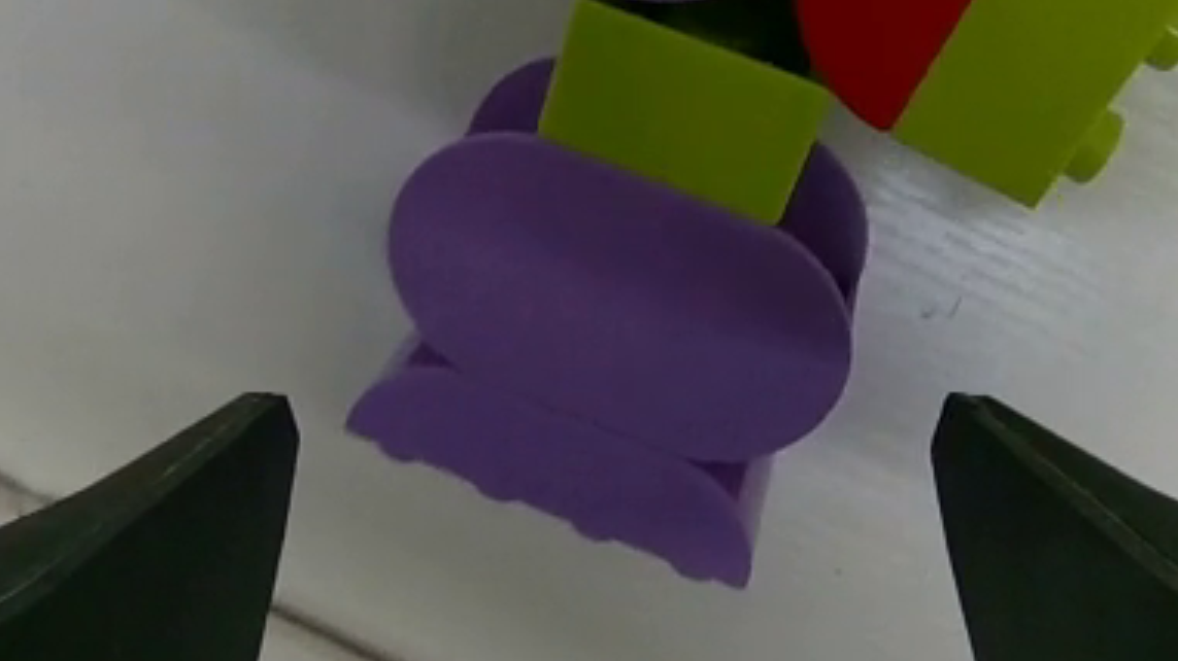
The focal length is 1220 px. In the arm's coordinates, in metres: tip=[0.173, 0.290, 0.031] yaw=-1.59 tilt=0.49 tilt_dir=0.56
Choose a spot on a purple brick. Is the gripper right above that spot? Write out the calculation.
Purple brick: pixel (598, 328)
Going straight down, the gripper lands at: (638, 359)
Gap right in the image: about -0.005 m
Gap up in the image: about 0.004 m
Image right, in the arm's axes = (cos(yaw), sin(yaw)) = (cos(-1.59), sin(-1.59)) = (-0.019, -1.000)
Image up, in the arm's axes = (-sin(yaw), cos(yaw)) = (1.000, -0.019)
Move = gap right * image right + gap up * image up = -0.005 * (-0.019, -1.000) + 0.004 * (1.000, -0.019) = (0.004, 0.005) m
Goal = tip + move = (0.173, 0.290) + (0.004, 0.005) = (0.177, 0.295) m
Distance to move = sqrt(0.004^2 + 0.005^2) = 0.006 m
Lined up (within 0.02 m)? 0.006 < 0.02, so yes
